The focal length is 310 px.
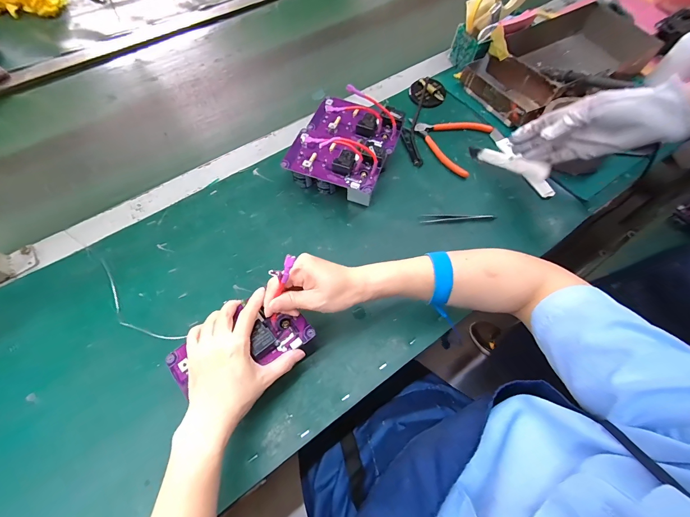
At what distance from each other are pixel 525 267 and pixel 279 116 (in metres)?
0.495

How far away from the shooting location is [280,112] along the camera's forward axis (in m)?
0.597

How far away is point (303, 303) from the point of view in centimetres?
30.0

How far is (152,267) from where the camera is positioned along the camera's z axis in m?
0.437

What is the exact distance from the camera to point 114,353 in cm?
38.4

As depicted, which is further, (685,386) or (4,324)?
(4,324)

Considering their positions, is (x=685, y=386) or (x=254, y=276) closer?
(x=685, y=386)

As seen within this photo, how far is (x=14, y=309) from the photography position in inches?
16.20

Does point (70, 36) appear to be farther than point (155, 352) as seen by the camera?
Yes

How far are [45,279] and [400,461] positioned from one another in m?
0.504

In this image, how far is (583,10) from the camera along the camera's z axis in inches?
24.84

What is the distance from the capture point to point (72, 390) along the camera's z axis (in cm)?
36.6

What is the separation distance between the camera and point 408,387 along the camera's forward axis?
54.2cm

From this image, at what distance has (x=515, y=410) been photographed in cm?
26.3

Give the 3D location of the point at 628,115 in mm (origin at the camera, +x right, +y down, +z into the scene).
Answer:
(327, -165, 364)

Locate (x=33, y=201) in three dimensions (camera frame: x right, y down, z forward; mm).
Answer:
(-478, -87, 482)

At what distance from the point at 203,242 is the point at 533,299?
0.423m

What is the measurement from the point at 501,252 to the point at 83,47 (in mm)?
919

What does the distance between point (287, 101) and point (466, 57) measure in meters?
0.351

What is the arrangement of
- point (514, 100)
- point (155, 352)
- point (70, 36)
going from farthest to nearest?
point (70, 36)
point (514, 100)
point (155, 352)

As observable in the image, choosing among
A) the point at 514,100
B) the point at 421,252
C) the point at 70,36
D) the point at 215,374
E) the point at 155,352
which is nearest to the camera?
the point at 215,374

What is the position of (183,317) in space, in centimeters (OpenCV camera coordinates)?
(-21.0, 7.7, 40.9)

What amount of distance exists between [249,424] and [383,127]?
17.48 inches
